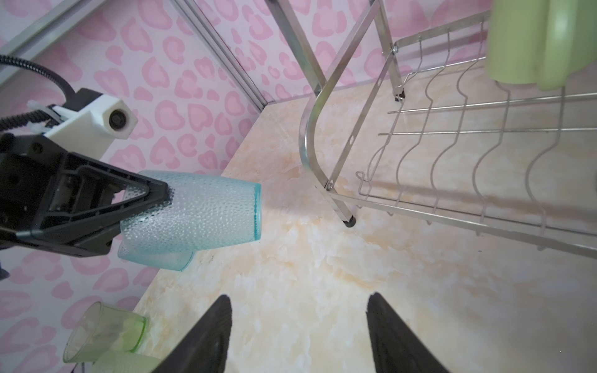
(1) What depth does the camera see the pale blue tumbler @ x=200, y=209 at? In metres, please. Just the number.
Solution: 0.186
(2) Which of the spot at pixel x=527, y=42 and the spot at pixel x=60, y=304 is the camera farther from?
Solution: spot at pixel x=60, y=304
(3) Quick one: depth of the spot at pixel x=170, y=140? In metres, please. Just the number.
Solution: 0.558
